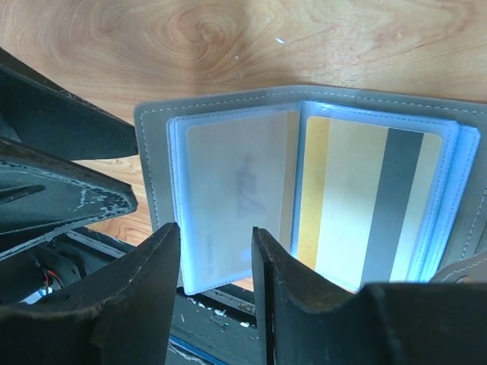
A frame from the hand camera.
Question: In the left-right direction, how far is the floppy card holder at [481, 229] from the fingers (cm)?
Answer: right: 10.6 centimeters

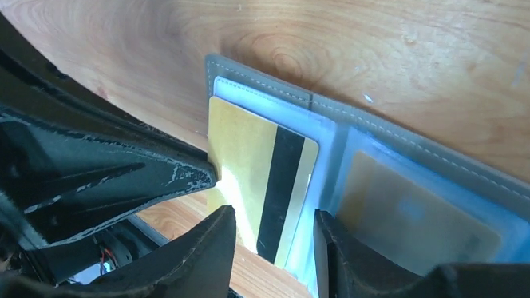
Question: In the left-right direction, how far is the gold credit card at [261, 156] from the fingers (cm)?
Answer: left: 0.6 centimeters

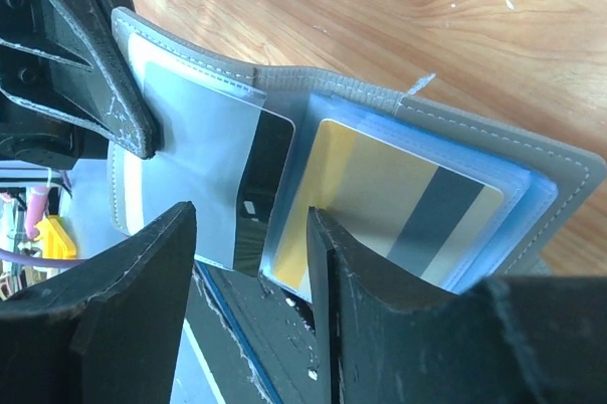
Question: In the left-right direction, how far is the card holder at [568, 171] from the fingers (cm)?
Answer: right: 8.6 centimeters

